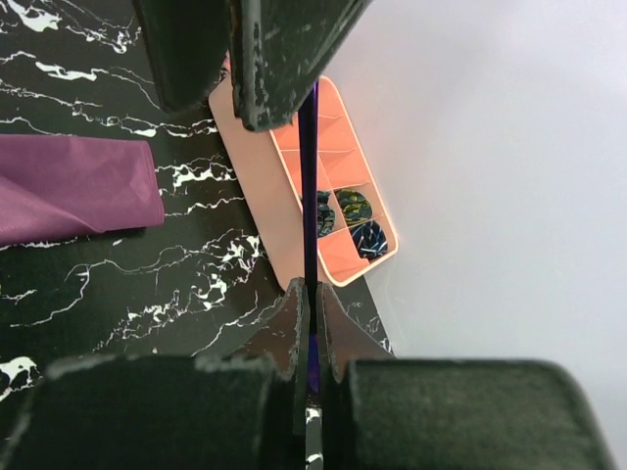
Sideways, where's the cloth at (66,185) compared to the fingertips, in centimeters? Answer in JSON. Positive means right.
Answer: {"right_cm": -19.9}
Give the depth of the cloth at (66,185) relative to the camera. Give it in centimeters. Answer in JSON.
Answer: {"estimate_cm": 30.5}
